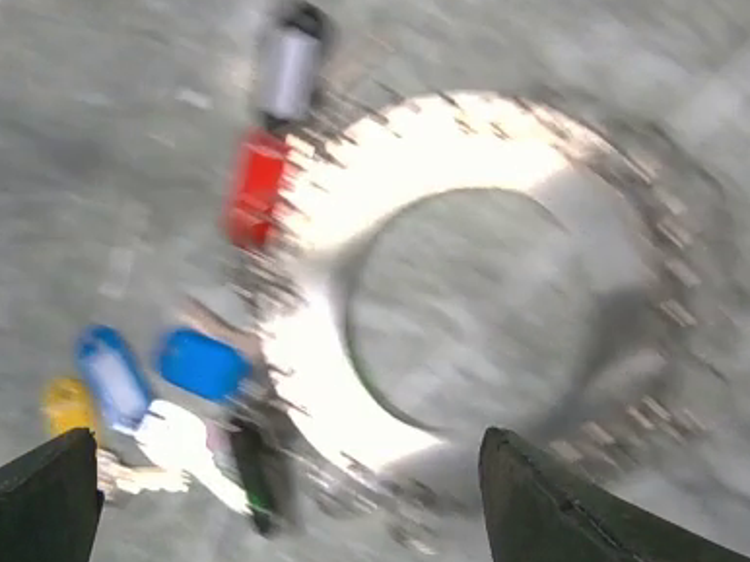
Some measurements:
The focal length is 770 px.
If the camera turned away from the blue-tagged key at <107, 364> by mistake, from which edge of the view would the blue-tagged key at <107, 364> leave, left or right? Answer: left
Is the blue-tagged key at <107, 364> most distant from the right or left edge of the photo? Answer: right
